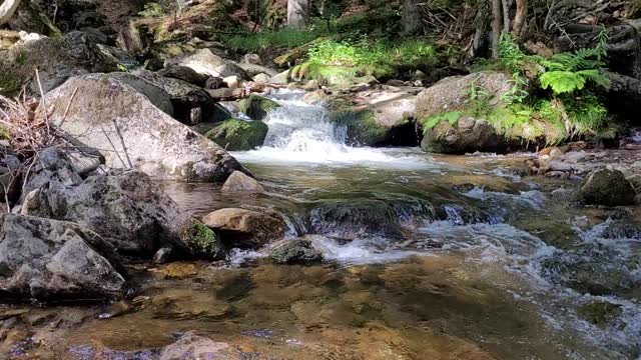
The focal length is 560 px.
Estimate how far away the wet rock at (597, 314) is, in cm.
383.6
